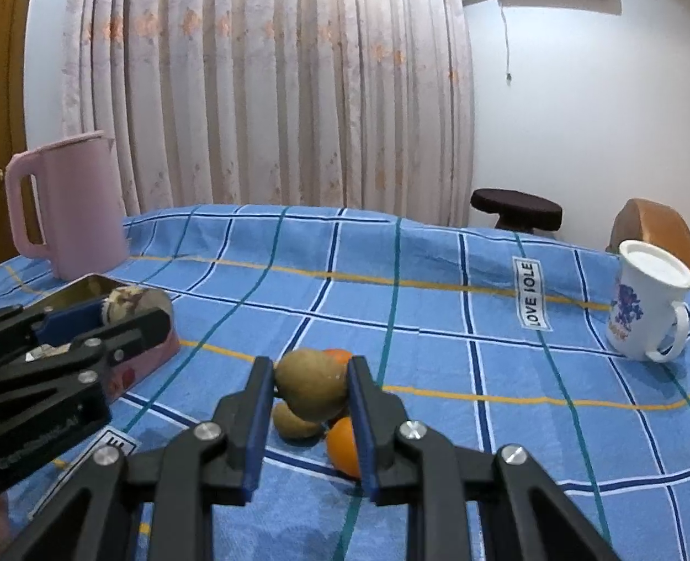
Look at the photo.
Along the camera's viewing axis, the spot at pixel (93,257) is 40.0cm out.
From the spot at pixel (360,243) to the spot at pixel (93,257) it is 39.0cm.
Checking the spot at pixel (360,243) against the spot at pixel (397,336), the one with less depth is the spot at pixel (397,336).
From the viewpoint of this photo, the spot at pixel (311,143) is 141.1cm away.
In the real scene, the spot at pixel (366,382) and the spot at pixel (117,155) are separated by 111.4cm, point to point.
